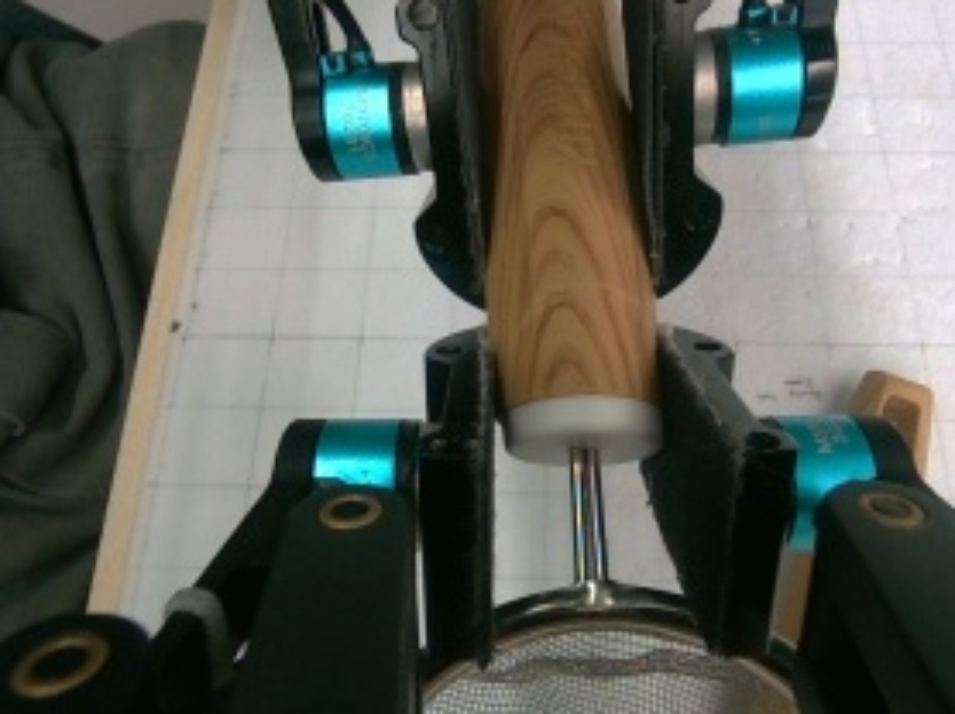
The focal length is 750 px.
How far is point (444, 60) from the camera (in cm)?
9.3
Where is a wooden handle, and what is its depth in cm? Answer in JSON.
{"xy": [568, 276], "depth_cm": 8.4}
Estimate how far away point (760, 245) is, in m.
0.199
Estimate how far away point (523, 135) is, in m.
0.092
